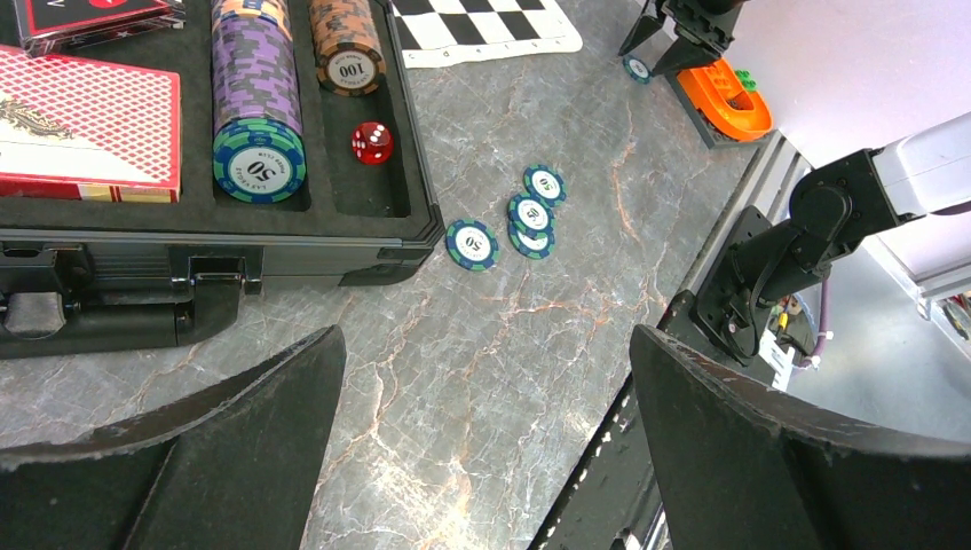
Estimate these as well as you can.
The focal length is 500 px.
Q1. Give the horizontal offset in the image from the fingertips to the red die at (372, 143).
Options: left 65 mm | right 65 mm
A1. left 65 mm

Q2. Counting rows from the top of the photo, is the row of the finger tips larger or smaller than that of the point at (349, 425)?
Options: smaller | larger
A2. smaller

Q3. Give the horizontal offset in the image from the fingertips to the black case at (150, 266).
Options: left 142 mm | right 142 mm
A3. left 142 mm

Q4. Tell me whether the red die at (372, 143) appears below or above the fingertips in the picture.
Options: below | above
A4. above

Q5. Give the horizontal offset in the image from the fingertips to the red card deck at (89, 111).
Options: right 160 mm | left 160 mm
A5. left 160 mm

